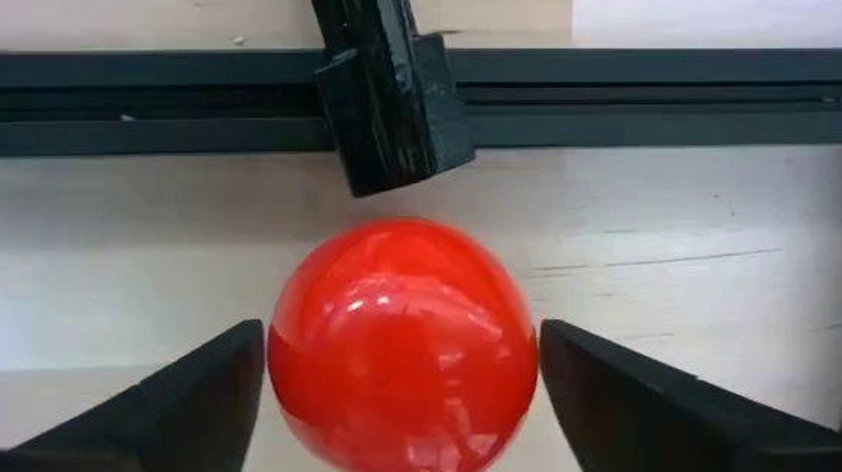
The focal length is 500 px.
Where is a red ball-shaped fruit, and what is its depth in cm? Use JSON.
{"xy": [403, 351], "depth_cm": 8.7}
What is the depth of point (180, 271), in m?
0.123
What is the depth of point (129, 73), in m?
0.100
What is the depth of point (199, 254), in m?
0.123
